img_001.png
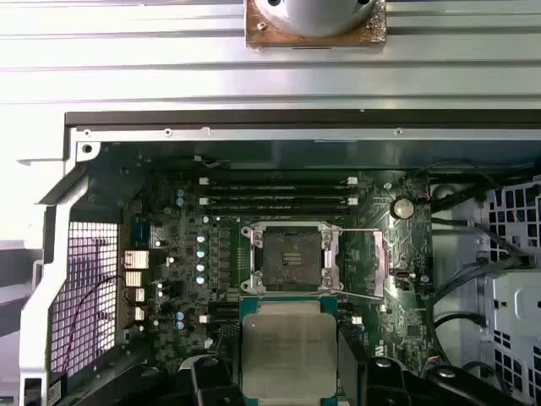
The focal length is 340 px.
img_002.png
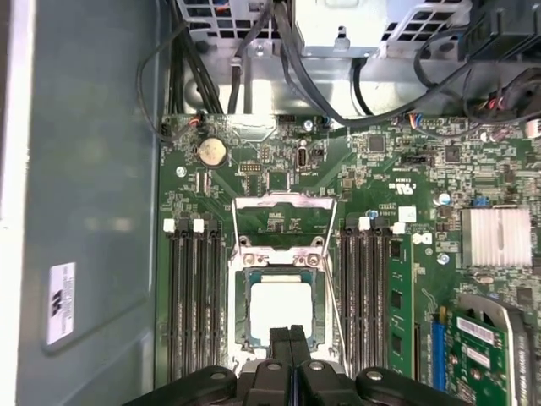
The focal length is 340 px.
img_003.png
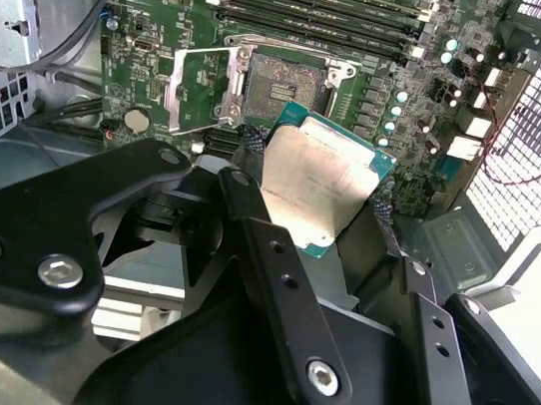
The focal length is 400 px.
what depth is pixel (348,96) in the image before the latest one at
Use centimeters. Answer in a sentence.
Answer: Pixel (348,96) in the image before the latest one appears at a camera distance of 26.8 cm.
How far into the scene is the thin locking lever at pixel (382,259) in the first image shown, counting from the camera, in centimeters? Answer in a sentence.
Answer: The z-distance from the camera to the thin locking lever at pixel (382,259) in the first image shown is 28.7 cm.
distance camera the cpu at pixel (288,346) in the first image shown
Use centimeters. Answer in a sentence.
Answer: The cpu at pixel (288,346) in the first image shown lies at roughly 15.6 cm from the camera.
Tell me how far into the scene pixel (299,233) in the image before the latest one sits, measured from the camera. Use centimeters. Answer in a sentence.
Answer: Relative to the camera, pixel (299,233) in the image before the latest one sits at a depth of 24.7 cm.
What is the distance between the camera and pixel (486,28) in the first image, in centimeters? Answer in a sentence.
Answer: In camera coordinates, pixel (486,28) in the first image has a depth of 36.8 cm.
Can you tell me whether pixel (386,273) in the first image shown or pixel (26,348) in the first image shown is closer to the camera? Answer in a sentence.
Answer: Pixel (386,273) in the first image shown and pixel (26,348) in the first image shown differ in depth, and the closer of them is pixel (26,348) in the first image shown.
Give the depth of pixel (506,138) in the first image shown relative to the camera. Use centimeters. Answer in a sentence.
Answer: The camera sees pixel (506,138) in the first image shown at a depth of 19.5 cm.
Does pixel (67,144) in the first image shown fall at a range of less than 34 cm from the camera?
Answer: Yes.
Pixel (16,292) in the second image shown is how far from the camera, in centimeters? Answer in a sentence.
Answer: The range from the camera to pixel (16,292) in the second image shown is 9.6 cm.
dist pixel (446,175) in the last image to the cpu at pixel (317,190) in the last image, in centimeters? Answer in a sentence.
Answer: The estimated distance from the cpu at pixel (317,190) in the last image to pixel (446,175) in the last image is 24.5 cm.
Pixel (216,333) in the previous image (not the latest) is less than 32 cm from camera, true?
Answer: Yes.
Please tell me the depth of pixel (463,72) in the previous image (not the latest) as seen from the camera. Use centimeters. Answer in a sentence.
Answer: The distance from the camera to pixel (463,72) in the previous image (not the latest) comes out to 23.6 cm.
